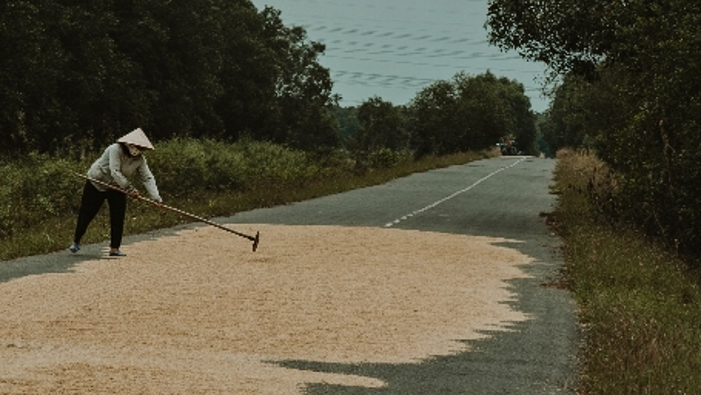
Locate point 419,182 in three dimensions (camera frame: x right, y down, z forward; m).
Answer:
(2.61, -0.56, 51.52)

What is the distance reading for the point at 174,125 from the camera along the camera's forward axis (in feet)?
256

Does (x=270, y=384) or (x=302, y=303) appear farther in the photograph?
(x=302, y=303)

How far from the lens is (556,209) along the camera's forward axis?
35.8 meters

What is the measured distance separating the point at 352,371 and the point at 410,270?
26.2 feet

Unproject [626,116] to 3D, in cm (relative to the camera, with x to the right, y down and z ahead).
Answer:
(520, -153, 2590)

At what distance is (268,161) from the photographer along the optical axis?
50.7 m

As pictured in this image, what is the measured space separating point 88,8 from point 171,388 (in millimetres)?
58300

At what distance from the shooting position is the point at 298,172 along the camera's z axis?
50744mm

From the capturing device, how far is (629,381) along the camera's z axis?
1021 cm

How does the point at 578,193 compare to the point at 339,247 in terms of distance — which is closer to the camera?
the point at 339,247

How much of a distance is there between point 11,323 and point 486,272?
8.41 m

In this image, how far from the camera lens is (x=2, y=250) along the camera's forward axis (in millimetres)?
18833

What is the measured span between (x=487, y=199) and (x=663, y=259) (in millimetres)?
20459

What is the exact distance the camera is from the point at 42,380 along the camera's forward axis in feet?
32.4

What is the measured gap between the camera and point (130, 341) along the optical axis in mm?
11834

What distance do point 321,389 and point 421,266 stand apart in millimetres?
9596

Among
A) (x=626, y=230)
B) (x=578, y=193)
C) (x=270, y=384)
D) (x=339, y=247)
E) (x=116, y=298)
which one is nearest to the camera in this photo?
(x=270, y=384)

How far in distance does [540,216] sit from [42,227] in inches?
570

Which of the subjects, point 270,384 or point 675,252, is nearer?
point 270,384

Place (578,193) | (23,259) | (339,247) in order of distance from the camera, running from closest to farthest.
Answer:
(23,259)
(339,247)
(578,193)

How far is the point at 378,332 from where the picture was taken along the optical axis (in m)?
13.1

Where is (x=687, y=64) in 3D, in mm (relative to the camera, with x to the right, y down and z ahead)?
(5032, -1993, 20521)
